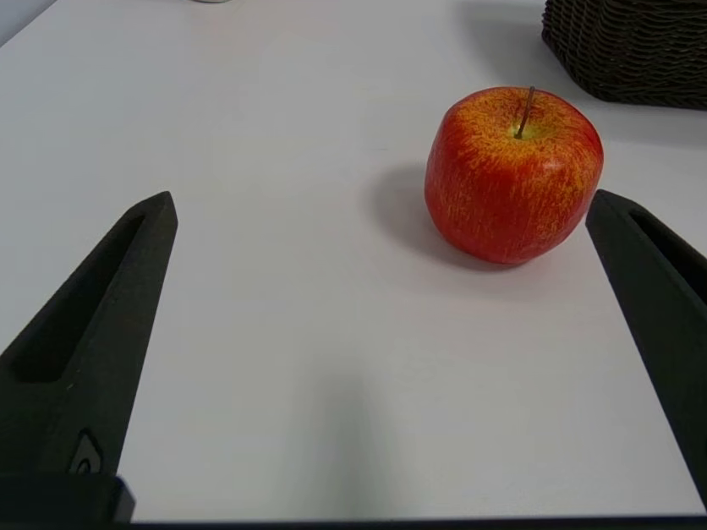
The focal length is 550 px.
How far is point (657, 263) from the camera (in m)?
0.095
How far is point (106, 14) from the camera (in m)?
0.454
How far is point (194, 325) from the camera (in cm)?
22.2
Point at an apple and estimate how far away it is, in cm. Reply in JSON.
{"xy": [512, 175], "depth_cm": 22.3}
